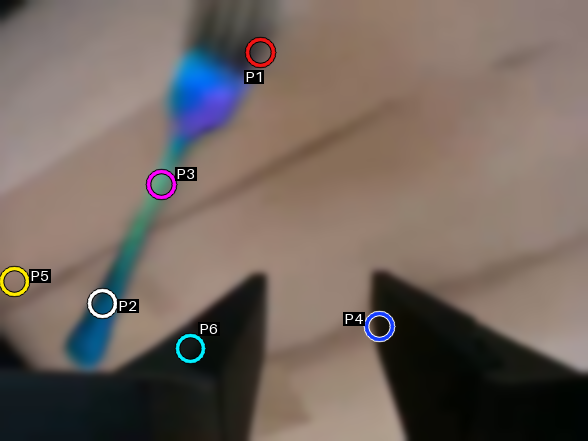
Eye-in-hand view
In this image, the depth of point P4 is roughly 0.099 meters.
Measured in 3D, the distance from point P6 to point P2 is 0.152 meters.
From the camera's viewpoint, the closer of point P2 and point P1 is point P1.
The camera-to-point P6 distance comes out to 0.064 meters.
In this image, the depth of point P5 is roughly 0.192 meters.
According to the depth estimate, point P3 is 0.169 meters from the camera.
